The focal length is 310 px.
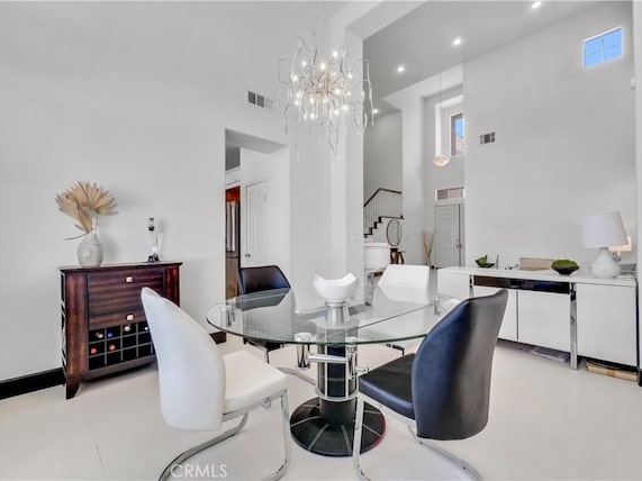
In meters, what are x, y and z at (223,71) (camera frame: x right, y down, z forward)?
(-1.12, -1.96, 3.68)

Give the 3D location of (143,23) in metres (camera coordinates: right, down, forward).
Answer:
(-1.73, -2.13, 3.15)

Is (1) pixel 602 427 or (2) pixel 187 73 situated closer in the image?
(1) pixel 602 427

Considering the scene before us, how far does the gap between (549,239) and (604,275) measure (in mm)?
3670

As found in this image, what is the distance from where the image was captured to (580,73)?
5607 mm

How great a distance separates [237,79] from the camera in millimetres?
3806

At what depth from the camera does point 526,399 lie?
222 cm

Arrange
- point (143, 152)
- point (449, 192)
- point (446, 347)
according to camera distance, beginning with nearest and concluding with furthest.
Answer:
point (446, 347)
point (143, 152)
point (449, 192)

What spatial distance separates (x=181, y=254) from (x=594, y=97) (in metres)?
7.27

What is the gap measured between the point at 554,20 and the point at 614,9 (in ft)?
2.80

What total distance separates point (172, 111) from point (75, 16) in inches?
38.6

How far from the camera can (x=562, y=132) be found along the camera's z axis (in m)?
5.80

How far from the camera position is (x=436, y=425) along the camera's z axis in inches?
48.2

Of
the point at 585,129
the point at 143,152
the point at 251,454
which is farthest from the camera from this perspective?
the point at 585,129

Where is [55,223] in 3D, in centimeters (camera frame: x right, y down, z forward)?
(-217, -14, 268)

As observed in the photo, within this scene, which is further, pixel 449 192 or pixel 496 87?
pixel 449 192

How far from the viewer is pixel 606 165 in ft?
17.5

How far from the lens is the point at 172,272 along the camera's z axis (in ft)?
9.53

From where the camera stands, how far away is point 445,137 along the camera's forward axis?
9.97 meters

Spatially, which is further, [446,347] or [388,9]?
[388,9]

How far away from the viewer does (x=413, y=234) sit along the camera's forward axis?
981 cm

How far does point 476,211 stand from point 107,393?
23.0 ft

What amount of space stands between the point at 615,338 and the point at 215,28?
5.02 m
